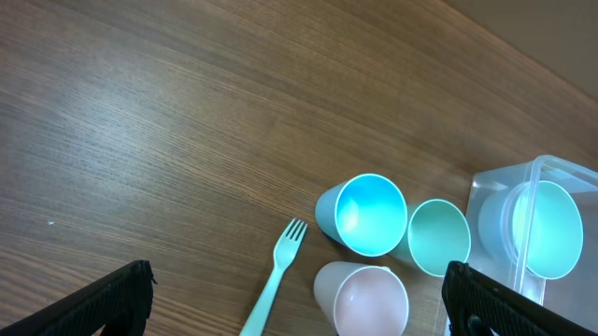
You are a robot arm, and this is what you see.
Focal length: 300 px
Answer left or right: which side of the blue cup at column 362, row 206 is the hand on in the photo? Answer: left
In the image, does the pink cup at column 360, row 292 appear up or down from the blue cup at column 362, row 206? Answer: down
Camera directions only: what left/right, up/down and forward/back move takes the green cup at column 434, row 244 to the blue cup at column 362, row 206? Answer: 7.8 centimetres left, then 4.0 centimetres up, then 1.7 centimetres forward
